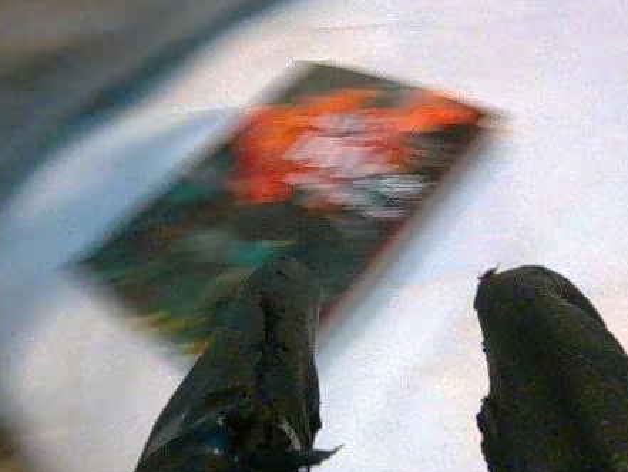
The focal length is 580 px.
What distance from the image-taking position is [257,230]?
0.295m

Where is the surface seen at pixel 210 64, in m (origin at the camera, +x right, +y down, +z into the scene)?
(-0.071, -0.117, 0.405)

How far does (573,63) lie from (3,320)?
1.177 feet

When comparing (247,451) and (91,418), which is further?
(91,418)

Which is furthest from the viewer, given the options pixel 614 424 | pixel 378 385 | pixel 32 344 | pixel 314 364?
pixel 32 344

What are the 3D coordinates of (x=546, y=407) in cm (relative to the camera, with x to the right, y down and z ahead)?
(2.7, 2.0, 6.7)

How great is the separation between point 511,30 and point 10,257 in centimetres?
33.8

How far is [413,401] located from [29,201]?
0.260m

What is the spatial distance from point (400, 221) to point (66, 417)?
185 mm

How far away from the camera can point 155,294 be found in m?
0.290

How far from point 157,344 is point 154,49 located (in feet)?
0.720

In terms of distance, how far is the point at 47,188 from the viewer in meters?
0.360

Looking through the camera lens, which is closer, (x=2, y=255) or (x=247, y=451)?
(x=247, y=451)

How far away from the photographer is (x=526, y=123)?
12.41 inches

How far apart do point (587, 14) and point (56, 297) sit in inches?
14.42

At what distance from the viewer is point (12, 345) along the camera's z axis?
0.319 meters

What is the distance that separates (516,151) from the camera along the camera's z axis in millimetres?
303

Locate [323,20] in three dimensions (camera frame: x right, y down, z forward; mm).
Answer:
(7, -155, 419)

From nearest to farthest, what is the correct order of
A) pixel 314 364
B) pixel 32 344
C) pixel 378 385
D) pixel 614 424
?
1. pixel 614 424
2. pixel 314 364
3. pixel 378 385
4. pixel 32 344

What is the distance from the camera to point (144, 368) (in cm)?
27.4

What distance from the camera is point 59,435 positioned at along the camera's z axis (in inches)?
11.17

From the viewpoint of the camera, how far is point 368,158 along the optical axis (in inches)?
12.19

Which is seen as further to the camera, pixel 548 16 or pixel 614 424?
pixel 548 16
